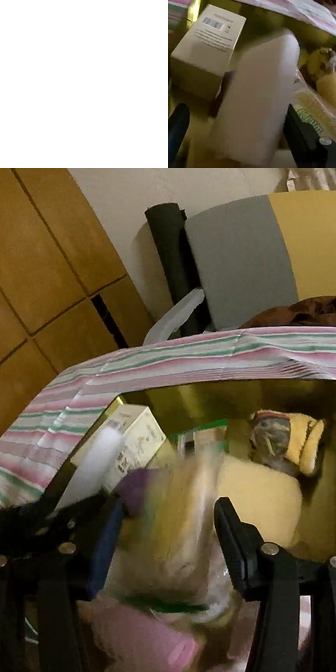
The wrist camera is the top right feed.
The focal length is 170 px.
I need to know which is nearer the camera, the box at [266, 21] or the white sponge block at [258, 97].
the white sponge block
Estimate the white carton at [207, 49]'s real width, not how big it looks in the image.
50 millimeters
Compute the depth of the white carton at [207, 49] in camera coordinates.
156 millimeters
